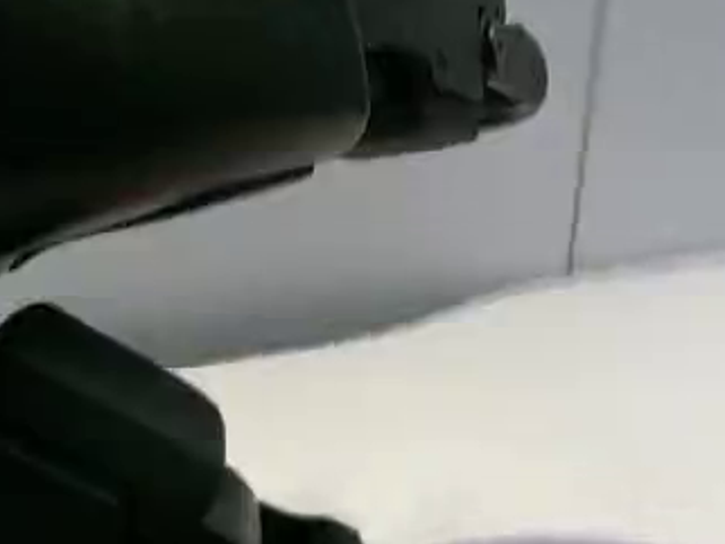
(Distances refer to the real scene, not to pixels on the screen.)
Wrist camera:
point (558,346)–point (671,39) distance = 6.3 inches.
point (534,506) camera distance = 12.5 inches.
point (211,285) camera depth = 17.9 inches.
viewer distance to point (312,472) = 13.8 inches.
